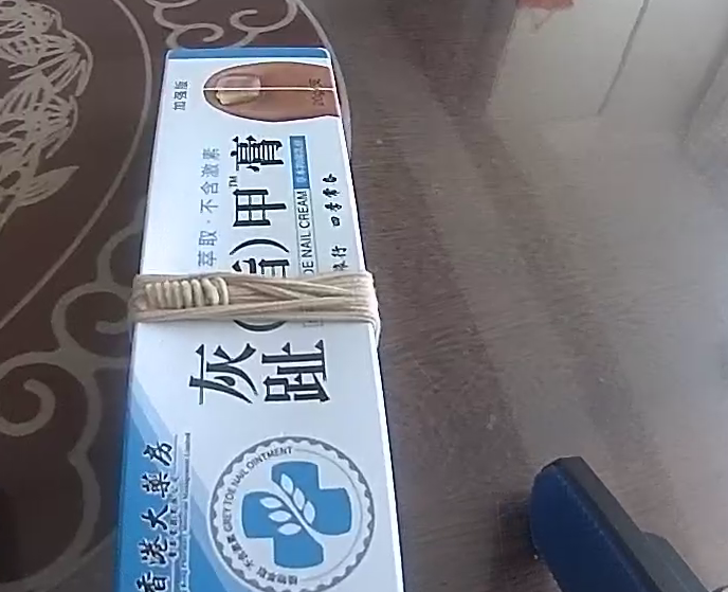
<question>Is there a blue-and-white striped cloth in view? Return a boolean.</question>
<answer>False</answer>
